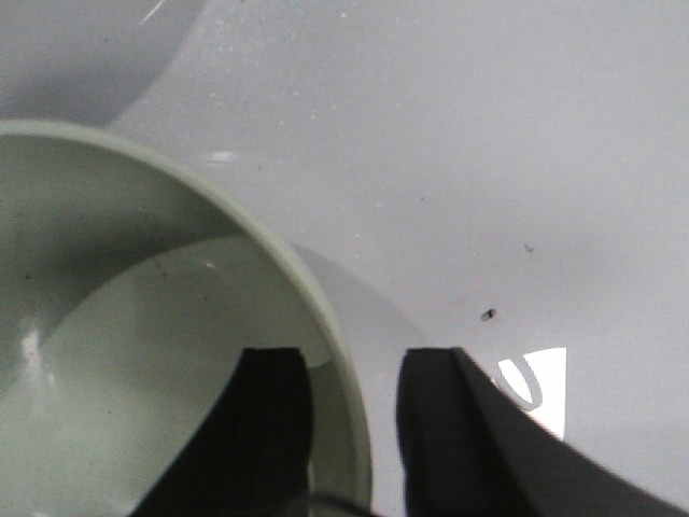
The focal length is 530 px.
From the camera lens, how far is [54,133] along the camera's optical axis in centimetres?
16.2

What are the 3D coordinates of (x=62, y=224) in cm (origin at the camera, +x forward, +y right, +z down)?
(14.5, -7.5, -0.6)

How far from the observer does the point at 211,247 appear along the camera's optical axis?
0.507 ft

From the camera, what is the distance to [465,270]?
15.5cm

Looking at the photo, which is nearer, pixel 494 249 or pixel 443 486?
pixel 443 486

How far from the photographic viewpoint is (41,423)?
0.526 feet

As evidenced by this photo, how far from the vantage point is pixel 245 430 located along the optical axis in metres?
0.09

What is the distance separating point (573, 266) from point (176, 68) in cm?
12.9

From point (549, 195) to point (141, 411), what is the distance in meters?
0.14

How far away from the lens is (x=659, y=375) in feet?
0.50

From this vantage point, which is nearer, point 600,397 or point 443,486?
point 443,486

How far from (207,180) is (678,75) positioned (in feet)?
0.44

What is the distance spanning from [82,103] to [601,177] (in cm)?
15.3

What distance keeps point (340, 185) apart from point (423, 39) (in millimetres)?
47

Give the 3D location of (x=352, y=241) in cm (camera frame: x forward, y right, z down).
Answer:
(15.7, 0.3, -0.1)

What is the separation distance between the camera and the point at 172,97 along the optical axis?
0.518ft

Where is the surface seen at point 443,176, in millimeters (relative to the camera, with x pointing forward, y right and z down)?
(153, 29, -20)

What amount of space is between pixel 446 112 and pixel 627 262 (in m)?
0.07

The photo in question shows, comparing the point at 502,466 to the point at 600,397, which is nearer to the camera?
the point at 502,466

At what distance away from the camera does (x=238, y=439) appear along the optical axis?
0.271ft

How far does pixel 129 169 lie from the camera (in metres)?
0.14
